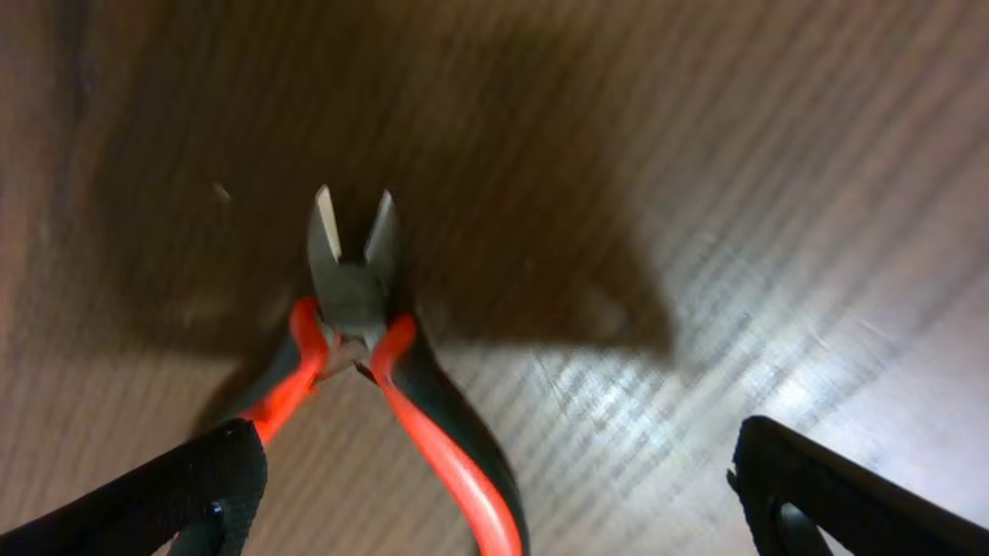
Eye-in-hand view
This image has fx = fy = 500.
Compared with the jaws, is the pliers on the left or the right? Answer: left
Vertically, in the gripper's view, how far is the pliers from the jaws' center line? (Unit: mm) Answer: up by 15
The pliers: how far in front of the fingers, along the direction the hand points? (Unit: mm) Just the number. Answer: 22
